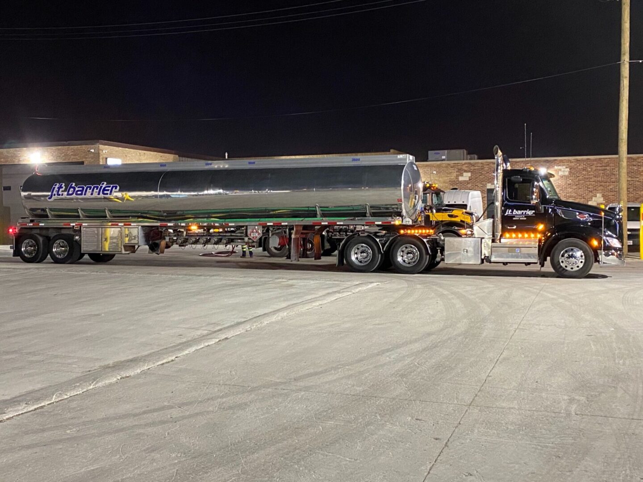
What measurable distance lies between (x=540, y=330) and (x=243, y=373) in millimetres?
4680

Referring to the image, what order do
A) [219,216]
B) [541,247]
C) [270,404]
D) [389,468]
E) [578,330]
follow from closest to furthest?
[389,468] < [270,404] < [578,330] < [541,247] < [219,216]

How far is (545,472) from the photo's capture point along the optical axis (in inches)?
166

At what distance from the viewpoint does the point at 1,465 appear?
443 cm

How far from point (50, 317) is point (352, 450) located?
738 cm

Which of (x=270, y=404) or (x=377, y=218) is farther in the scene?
(x=377, y=218)

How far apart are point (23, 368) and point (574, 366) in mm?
6327

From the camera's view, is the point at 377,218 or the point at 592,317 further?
the point at 377,218

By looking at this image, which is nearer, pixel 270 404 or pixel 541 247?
pixel 270 404

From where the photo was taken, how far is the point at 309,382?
6.50 m

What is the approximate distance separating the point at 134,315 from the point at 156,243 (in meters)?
11.4

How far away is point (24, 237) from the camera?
73.2 ft

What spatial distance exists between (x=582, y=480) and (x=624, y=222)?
69.7 feet

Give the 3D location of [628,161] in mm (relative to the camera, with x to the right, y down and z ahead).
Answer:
(15353, -3958, 30609)

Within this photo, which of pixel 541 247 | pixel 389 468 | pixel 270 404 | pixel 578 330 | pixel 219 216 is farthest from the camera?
pixel 219 216

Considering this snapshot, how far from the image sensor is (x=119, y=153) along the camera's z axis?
39219mm

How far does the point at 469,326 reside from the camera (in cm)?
938

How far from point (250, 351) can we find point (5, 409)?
3.01 metres

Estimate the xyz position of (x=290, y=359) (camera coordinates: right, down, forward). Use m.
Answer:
(-0.38, 1.44, 7.48)

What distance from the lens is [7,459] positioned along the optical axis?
14.9ft

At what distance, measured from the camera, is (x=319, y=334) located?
884cm

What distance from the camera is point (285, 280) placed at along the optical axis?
15.2 metres

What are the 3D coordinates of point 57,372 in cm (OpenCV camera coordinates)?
(-296, 148, 688)
